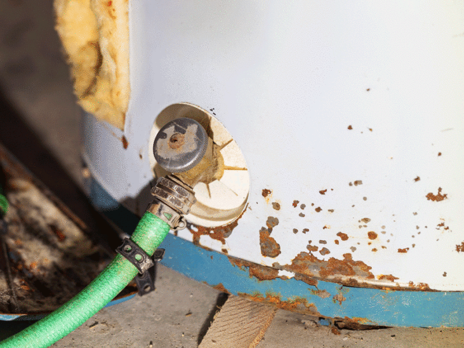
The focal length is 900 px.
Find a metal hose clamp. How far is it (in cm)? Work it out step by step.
Pixel: (172, 201)
Endpoints: (168, 175), (176, 230)
Size in the image = √((176 − 168)² + (230 − 175)²) = 56 px
Actual size ≈ 3.5 cm
Distance = focal length × actual size / size in the image = 900 × 3.5 / 56 = 56.2 cm
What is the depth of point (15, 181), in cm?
75.3
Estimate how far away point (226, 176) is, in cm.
59.3
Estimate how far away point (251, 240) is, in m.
0.587
